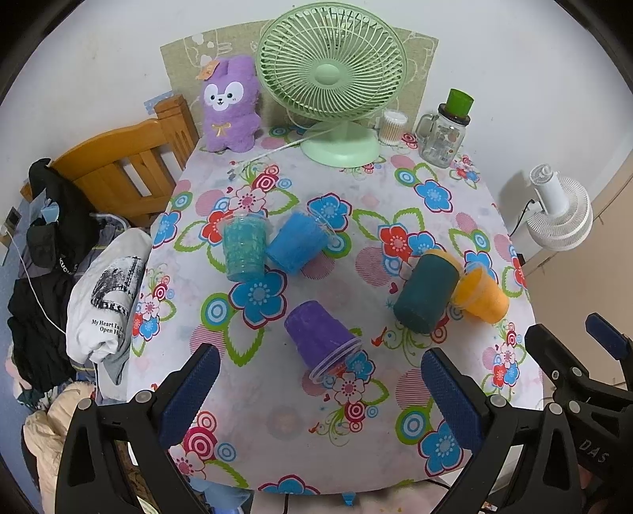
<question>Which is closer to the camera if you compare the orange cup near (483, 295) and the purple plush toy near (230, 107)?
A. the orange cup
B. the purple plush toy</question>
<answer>A</answer>
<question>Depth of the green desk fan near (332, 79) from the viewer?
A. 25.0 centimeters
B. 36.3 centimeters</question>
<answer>A</answer>
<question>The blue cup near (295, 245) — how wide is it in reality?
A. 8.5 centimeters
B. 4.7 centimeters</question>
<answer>A</answer>
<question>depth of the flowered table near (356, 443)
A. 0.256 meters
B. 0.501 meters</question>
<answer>A</answer>
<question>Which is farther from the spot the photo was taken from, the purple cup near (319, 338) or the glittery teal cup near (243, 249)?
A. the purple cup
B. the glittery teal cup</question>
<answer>B</answer>
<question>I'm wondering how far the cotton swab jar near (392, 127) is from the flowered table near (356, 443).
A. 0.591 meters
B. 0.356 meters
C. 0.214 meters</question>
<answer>A</answer>
